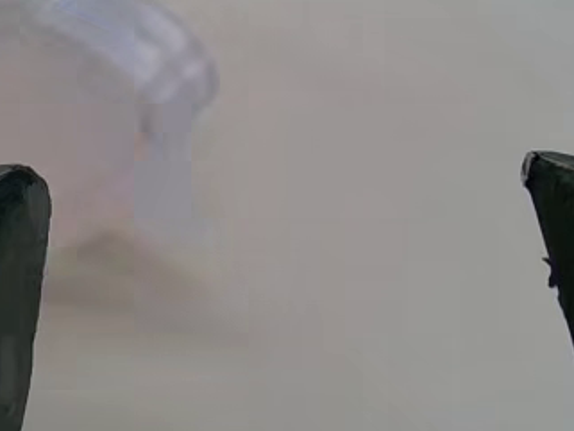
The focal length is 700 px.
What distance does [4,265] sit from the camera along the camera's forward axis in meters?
0.074

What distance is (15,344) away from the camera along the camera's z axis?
0.077 metres

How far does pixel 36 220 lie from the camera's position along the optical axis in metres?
0.090

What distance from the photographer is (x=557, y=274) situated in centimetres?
9.6
